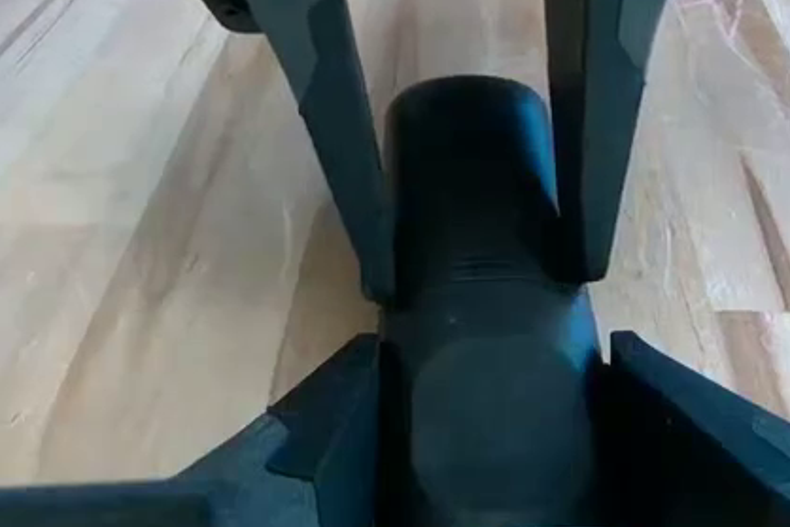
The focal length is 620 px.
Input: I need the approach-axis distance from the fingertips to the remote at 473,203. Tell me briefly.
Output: The along-axis distance from the fingertips to the remote at 473,203 works out to 15 millimeters.
